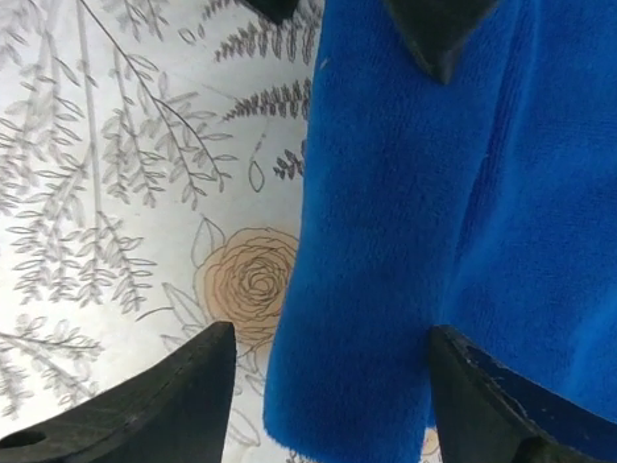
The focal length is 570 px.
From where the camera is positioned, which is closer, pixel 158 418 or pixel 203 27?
pixel 158 418

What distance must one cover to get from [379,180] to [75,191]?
0.094 m

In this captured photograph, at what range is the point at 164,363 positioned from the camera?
11.5 cm

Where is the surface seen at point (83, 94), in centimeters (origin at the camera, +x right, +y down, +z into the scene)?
(-6.7, -4.1, 17.7)

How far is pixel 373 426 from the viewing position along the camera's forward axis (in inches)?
5.99

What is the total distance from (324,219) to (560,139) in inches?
3.11

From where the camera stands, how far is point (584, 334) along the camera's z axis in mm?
181

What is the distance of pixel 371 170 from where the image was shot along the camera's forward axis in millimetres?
152

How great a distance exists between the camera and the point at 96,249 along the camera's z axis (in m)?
0.182

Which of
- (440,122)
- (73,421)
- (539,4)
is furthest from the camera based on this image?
(539,4)

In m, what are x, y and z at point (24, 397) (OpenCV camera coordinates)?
(-0.092, 0.054, 0.185)

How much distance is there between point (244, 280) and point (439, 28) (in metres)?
0.103

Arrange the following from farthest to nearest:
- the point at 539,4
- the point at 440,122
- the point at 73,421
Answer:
the point at 539,4
the point at 440,122
the point at 73,421

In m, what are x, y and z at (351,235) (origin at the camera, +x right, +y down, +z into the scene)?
(0.012, 0.001, 0.152)

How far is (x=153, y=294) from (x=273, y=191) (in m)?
0.051

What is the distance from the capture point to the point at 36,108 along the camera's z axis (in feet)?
0.577

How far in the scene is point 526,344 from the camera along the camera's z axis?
18.0 cm

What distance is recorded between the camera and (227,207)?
0.603 ft

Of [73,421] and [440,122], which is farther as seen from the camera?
[440,122]

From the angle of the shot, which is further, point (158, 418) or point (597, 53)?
point (597, 53)

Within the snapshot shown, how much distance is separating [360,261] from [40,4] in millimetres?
120

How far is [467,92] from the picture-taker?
153mm

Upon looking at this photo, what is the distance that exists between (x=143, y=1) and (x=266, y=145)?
0.055m
